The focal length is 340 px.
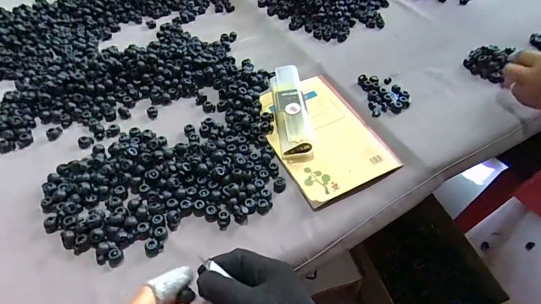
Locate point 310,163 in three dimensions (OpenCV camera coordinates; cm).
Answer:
(5.3, 1.5, 45.6)

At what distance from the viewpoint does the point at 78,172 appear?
42.0cm

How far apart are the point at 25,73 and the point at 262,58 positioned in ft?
1.308

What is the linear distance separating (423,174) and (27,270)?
46.9 cm

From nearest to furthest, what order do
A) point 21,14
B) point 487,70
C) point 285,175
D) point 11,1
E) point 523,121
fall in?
point 285,175, point 523,121, point 487,70, point 21,14, point 11,1

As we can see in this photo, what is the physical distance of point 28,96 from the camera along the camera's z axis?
0.509 meters

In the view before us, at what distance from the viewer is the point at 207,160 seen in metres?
0.449

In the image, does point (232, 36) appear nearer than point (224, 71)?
No

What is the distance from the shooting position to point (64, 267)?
0.358m

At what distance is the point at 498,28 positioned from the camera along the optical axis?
27.93 inches

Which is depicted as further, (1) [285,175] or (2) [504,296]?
(2) [504,296]

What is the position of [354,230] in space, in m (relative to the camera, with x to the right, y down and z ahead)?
(0.103, 0.096, 0.416)

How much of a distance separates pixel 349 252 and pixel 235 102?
462 millimetres

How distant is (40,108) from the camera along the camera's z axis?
0.497m

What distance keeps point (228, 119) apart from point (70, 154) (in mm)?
222

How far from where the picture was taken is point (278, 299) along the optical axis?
280 mm

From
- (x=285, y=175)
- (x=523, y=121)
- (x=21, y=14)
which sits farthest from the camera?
(x=21, y=14)

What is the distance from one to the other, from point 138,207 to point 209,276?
0.161 metres

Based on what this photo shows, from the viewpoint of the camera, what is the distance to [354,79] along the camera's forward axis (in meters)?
0.565

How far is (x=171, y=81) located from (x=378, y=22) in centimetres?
43.6

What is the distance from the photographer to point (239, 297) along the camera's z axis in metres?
0.282

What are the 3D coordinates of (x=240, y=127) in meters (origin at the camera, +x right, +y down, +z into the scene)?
(-0.044, -0.036, 0.490)

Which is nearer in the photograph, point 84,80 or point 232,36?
point 84,80
